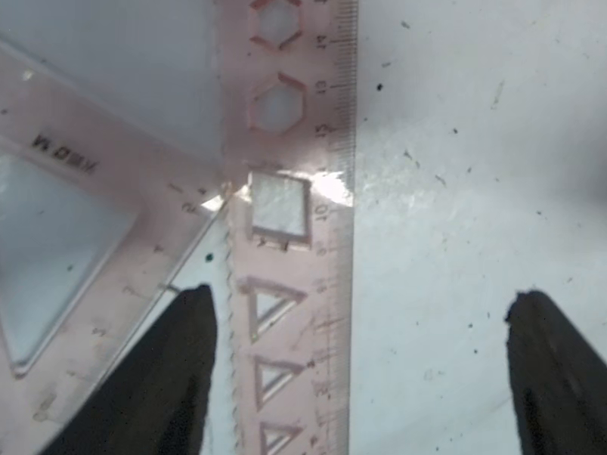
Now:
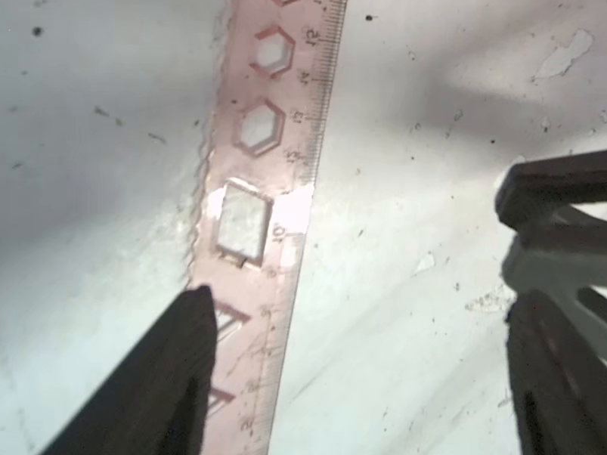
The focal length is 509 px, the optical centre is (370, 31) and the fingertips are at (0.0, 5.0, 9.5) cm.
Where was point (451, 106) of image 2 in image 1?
out of view
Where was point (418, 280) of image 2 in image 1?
[606, 329]
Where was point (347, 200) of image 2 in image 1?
[562, 249]
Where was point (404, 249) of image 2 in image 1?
[600, 299]
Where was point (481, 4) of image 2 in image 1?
out of view
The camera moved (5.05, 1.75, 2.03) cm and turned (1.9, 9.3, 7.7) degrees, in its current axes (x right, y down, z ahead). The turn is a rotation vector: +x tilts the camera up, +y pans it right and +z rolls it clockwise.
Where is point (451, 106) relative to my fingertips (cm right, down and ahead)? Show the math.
Same point in image 1: out of view, so can't triangulate
Estimated depth: about 16.6 cm
Right of the camera: about 2.7 cm
Down from the camera: about 2.3 cm
From the fingertips = (right, down, depth) - fingertips = (2.7, 2.3, 16.6) - (0.0, 5.0, 9.5) = (2.7, -2.7, 7.1) cm
Between the fingers? no
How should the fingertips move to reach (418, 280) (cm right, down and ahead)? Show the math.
Same point in image 1: (606, 329)
Lens distortion: small
Corrected for the turn = (606, 329) rotated by (-1.9, -9.3, -7.7) degrees = (552, 304)
Parallax in x = 552 - 418 = 134 px
Pixels from centre = 552 - 370 = 182 px
Depth = (focal length * move right - pixels from centre * move ahead) / parallax = (509 * 5.05 - 182 * 2.03) / 134 = (2570.45 - 369.46) / 134 = 2200.99 / 134 = 16.4 cm
Right of the camera: about 1.6 cm
Down from the camera: about 7.5 cm
From the fingertips = (right, down, depth) - fingertips = (1.6, 7.5, 16.4) - (0.0, 5.0, 9.5) = (1.6, 2.5, 6.9) cm
Between the fingers? no
